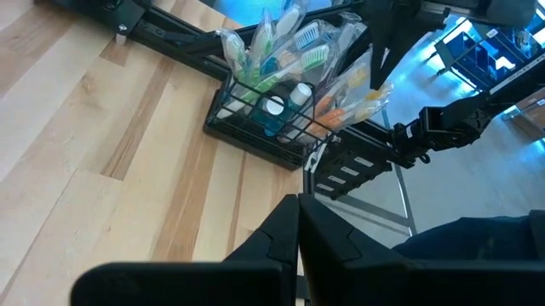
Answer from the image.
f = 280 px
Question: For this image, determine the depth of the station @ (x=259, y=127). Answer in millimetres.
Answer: roughly 383 millimetres

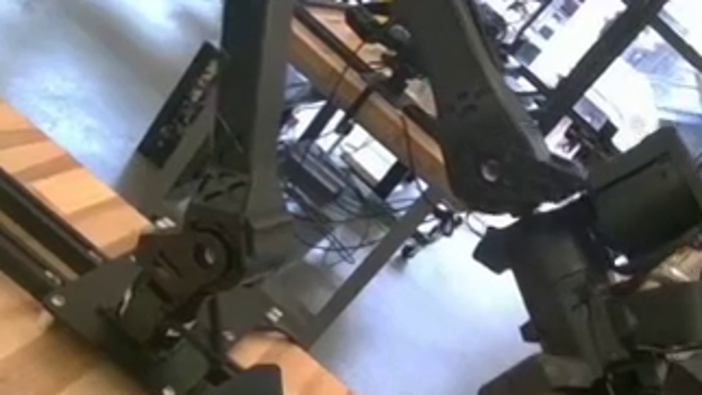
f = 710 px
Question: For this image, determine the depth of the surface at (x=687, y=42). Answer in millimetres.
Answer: roughly 3696 millimetres

